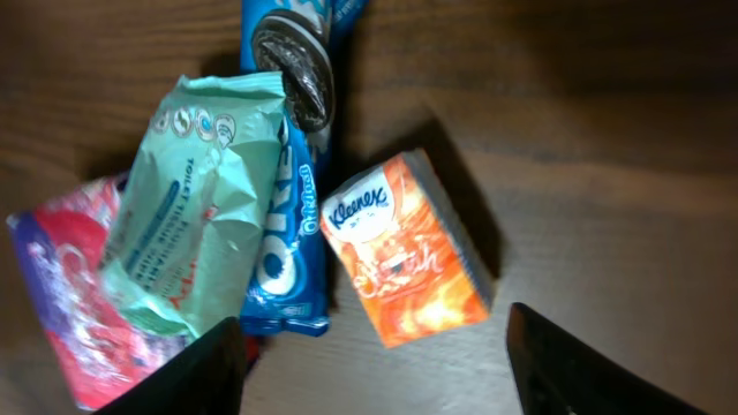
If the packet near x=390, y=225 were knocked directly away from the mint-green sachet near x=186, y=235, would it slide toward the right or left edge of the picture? right
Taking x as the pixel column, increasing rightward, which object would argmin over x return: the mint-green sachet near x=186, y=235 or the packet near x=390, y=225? the mint-green sachet
